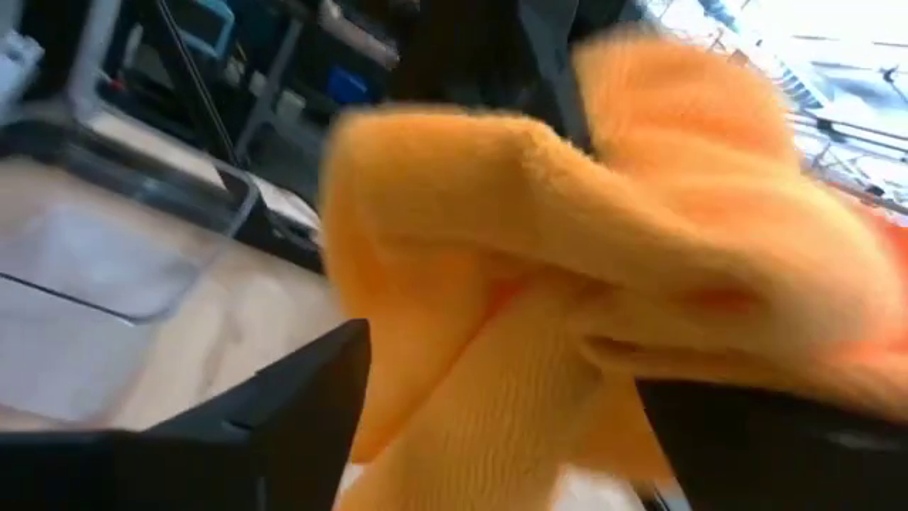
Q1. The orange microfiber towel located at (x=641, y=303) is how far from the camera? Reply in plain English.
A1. Measured from the camera, the orange microfiber towel located at (x=641, y=303) is 76 millimetres away.

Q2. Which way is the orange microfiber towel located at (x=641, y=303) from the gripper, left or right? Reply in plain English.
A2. Relative to the gripper, the orange microfiber towel located at (x=641, y=303) is on the right.

